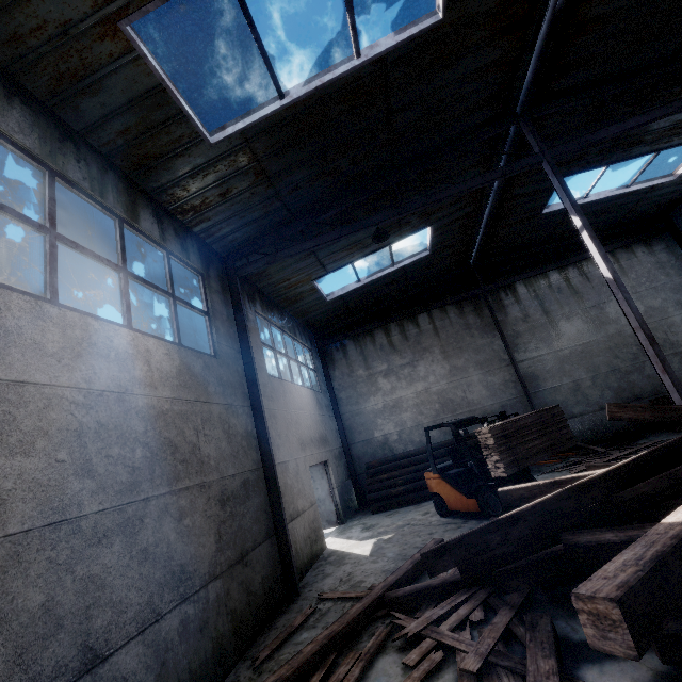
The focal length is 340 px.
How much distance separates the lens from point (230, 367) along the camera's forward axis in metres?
7.46

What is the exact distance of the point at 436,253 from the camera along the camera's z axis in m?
13.4

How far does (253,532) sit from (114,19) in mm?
7860

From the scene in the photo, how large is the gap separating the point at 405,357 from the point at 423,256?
15.2 ft

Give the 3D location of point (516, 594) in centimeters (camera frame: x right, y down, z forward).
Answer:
(230, 332, 448)

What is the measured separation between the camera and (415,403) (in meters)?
14.9

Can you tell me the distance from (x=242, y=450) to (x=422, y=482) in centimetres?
760

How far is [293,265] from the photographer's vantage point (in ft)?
34.7

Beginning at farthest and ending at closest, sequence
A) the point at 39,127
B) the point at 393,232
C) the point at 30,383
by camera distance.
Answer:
the point at 393,232
the point at 39,127
the point at 30,383

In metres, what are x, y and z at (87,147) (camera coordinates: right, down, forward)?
(-3.91, -2.99, 5.27)

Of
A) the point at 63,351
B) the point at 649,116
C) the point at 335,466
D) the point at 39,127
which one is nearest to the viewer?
the point at 63,351

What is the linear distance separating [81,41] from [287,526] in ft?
27.6

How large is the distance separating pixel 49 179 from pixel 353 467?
13.4 metres

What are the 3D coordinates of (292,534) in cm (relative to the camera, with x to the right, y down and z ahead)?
(-110, 440, 776)

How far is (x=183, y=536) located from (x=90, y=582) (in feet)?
4.57

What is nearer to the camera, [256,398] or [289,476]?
[256,398]

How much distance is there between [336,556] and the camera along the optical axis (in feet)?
27.8

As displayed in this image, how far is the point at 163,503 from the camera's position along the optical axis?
4496mm

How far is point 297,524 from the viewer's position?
8180 millimetres

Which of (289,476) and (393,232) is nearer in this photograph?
(289,476)

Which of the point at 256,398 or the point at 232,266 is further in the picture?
the point at 232,266

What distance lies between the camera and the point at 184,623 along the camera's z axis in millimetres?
4223

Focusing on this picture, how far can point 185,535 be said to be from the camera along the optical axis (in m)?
4.69
